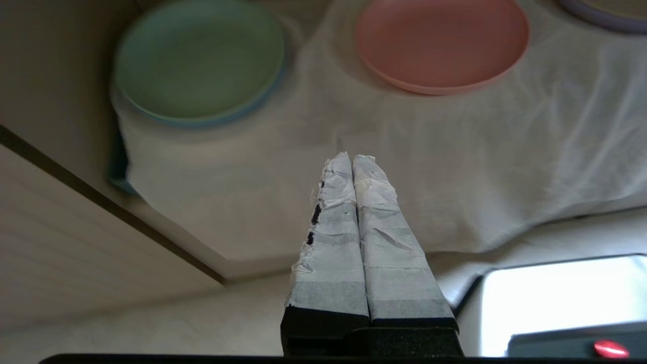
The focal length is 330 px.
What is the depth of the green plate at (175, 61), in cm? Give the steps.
Physical size: about 19.4 cm
Endpoints: (116, 61), (282, 61)
Size in pixels = 282 - 116 = 166 px
Depth = focal length * physical size / size in pixels = 330 * 19.4 / 166 = 38.6 cm
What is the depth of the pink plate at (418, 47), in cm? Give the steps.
Physical size: about 18.9 cm
Endpoints: (357, 47), (526, 47)
Size in pixels = 526 - 357 = 169 px
Depth = focal length * physical size / size in pixels = 330 * 18.9 / 169 = 36.9 cm
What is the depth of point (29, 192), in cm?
32.3
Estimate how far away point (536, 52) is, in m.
0.369
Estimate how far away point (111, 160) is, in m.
0.381
